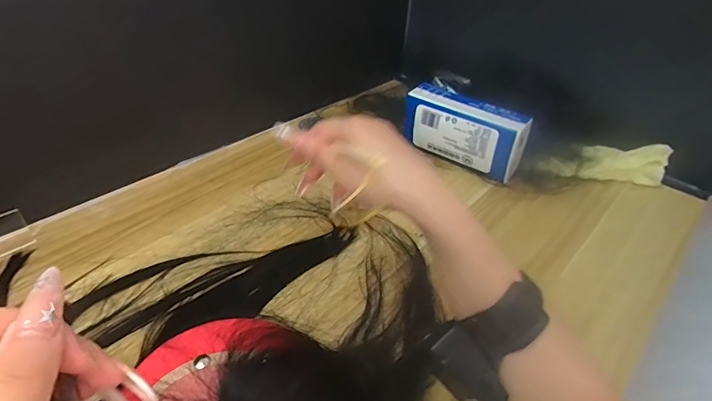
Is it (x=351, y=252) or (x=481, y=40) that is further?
(x=481, y=40)

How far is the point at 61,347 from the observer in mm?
162

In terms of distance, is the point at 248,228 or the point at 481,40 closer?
the point at 248,228

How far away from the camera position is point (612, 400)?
298 millimetres

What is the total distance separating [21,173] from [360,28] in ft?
2.380

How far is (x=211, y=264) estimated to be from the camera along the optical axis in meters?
0.511

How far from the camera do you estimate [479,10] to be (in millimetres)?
678

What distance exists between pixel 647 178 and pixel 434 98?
33.3cm

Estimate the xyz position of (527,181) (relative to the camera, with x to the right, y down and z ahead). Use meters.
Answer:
(0.256, -0.028, 0.676)

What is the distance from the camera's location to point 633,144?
2.518 feet

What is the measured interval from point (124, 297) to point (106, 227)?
0.403ft

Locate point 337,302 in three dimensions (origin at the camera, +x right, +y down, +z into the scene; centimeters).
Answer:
(-2.0, 10.8, 47.7)

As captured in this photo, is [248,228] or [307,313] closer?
[307,313]

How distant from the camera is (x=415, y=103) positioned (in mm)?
693

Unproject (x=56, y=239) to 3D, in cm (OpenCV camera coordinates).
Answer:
(-35.1, 4.6, 53.0)

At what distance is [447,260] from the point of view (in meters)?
0.329

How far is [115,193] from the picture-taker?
1.981 ft

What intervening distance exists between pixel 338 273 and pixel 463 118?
0.299 m

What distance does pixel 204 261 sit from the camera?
20.20 inches

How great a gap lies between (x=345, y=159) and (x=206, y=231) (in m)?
0.283

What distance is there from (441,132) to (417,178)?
15.09 inches

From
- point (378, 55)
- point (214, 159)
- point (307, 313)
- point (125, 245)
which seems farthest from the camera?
point (378, 55)

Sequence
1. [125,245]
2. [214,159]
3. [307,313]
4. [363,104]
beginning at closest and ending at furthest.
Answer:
[307,313], [125,245], [214,159], [363,104]
